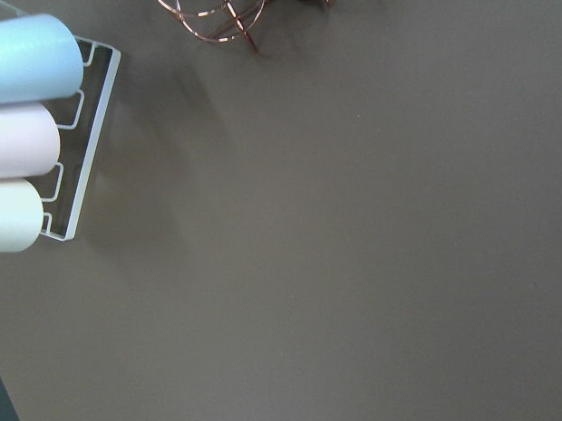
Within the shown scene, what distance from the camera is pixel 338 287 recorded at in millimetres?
480

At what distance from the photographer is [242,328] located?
1.654ft

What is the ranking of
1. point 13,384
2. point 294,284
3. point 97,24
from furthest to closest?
1. point 13,384
2. point 97,24
3. point 294,284

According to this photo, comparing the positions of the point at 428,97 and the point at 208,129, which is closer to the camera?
the point at 428,97

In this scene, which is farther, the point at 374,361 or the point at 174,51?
the point at 174,51

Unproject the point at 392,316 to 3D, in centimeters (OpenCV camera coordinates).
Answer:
(12.4, 11.8, 46.9)

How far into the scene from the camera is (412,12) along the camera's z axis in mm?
457

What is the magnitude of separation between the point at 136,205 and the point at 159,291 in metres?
0.11

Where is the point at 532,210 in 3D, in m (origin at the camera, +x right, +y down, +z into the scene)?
(0.263, 0.000, 0.439)

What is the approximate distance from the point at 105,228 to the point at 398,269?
360 millimetres

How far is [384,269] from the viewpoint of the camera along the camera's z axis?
1.537 feet

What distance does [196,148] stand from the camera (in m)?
0.50

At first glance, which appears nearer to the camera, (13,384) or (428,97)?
(428,97)

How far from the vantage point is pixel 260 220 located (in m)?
0.49

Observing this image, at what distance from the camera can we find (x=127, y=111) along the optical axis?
521 millimetres

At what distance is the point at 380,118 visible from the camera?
1.527 ft

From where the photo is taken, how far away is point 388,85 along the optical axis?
1.520 ft

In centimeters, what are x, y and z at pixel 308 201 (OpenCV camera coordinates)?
(3.2, -1.0, 48.2)

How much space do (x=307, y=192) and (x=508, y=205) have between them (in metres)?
0.21

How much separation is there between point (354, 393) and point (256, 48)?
413 mm

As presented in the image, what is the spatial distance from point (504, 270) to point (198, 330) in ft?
1.16

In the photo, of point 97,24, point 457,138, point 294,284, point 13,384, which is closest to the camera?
point 457,138

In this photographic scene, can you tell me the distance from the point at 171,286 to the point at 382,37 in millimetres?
380
